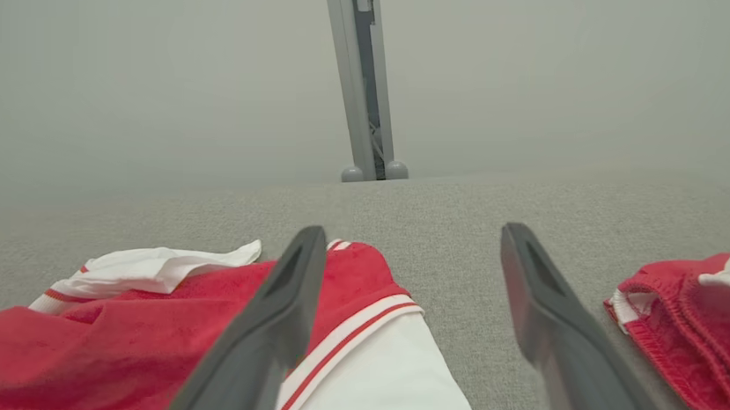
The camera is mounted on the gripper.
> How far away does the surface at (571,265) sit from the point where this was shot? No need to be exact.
About 30 cm from the camera.
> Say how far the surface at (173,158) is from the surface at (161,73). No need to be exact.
Approximately 15 cm.
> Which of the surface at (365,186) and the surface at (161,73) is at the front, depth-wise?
the surface at (365,186)
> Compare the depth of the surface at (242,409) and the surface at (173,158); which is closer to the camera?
The surface at (242,409).
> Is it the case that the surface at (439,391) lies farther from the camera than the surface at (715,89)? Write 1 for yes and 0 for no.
0
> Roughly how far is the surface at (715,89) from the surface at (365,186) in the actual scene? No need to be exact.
Best guess: 61 cm.
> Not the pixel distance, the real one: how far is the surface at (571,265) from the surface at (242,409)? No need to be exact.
About 29 cm, straight-line.
